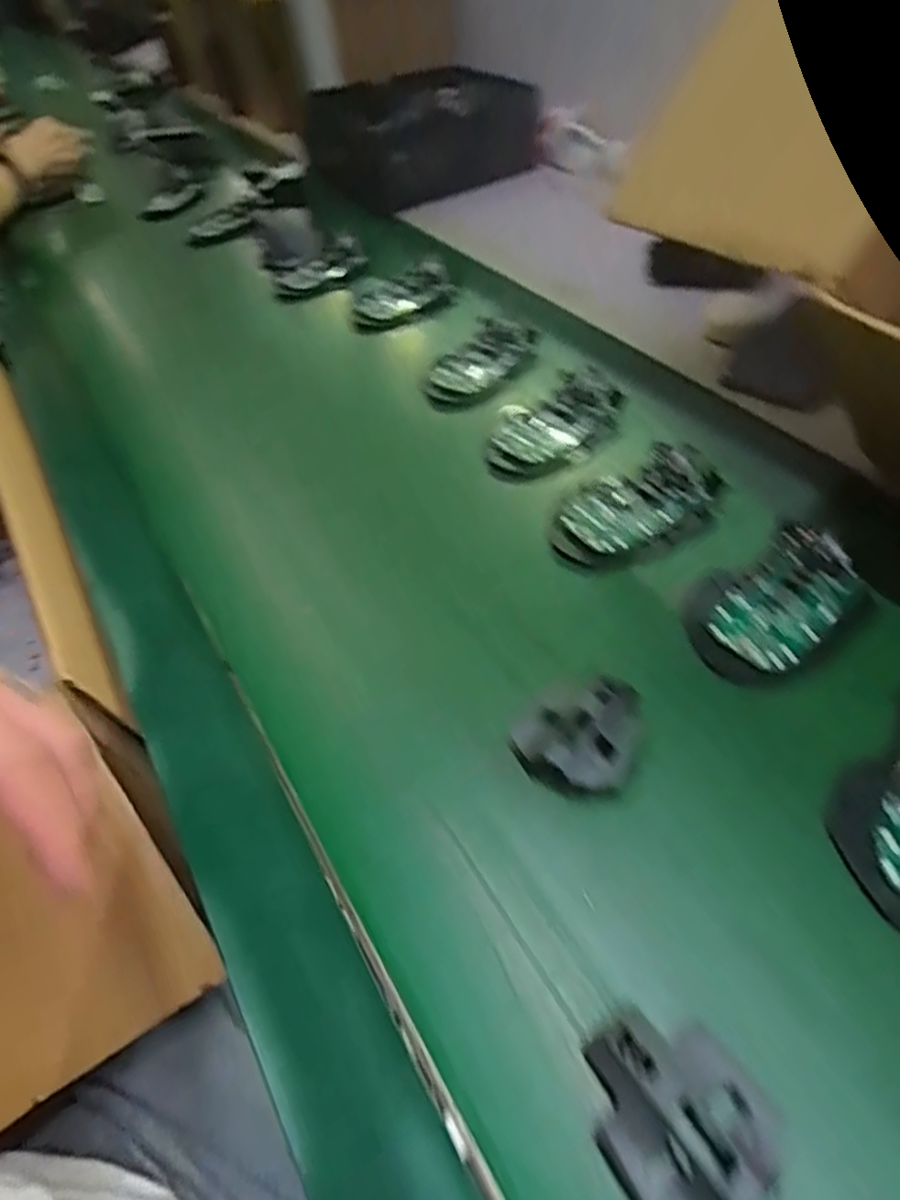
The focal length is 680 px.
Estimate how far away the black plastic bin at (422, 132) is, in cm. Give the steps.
Edges: (309, 159), (542, 116)
Actual size ≈ 28.5 cm
Size in pixels = √((542 - 309)² + (159 - 116)²) = 237 px
Depth = focal length · actual size / size in pixels = 680 · 28.5 / 237 = 81.8 cm
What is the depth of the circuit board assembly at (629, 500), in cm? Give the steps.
Edges: (556, 554), (713, 466)
Actual size ≈ 11.1 cm
Size in pixels = √((713 - 556)² + (554 - 466)²) = 180 px
Depth = focal length · actual size / size in pixels = 680 · 11.1 / 180 = 41.9 cm
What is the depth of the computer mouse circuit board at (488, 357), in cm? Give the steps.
Edges: (433, 406), (527, 326)
Actual size ≈ 10.0 cm
Size in pixels = √((527 - 433)² + (406 - 326)²) = 123 px
Depth = focal length · actual size / size in pixels = 680 · 10.0 / 123 = 55.3 cm
